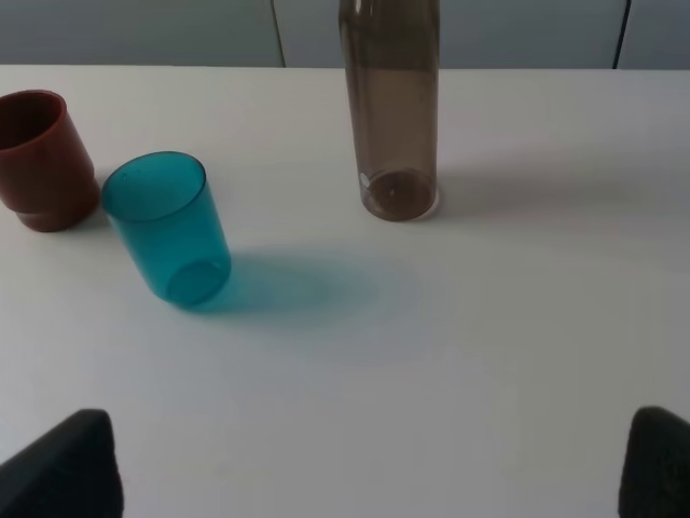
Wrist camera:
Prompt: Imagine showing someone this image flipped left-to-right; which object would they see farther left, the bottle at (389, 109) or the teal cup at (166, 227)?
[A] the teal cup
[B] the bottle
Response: [B] the bottle

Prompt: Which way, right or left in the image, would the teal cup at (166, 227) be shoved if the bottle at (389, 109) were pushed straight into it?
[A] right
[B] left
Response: [B] left

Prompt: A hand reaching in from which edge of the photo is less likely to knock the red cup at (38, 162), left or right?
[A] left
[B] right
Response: [B] right

